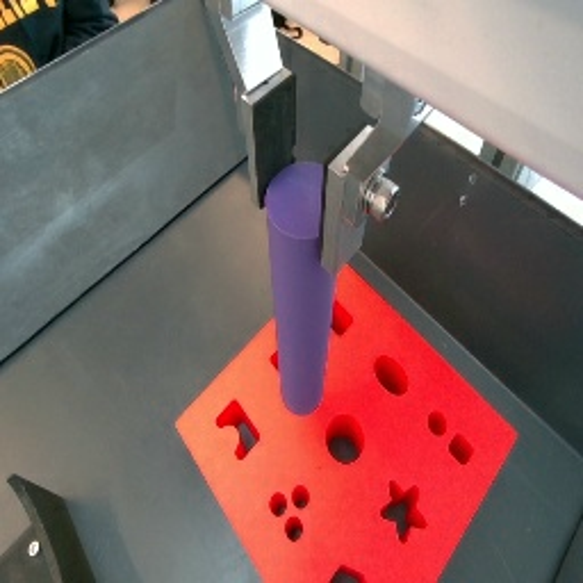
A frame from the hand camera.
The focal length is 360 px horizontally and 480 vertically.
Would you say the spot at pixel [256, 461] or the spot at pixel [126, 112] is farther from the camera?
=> spot at pixel [126, 112]
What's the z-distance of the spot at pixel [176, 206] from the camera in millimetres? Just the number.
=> 530
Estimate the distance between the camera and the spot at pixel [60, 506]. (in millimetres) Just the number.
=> 353
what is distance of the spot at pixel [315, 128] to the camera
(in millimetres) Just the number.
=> 497
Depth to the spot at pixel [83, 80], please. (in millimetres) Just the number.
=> 482
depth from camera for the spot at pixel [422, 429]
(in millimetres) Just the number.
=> 329
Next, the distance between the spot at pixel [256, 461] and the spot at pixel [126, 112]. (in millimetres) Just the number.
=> 407
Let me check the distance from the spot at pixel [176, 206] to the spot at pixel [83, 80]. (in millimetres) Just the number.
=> 173
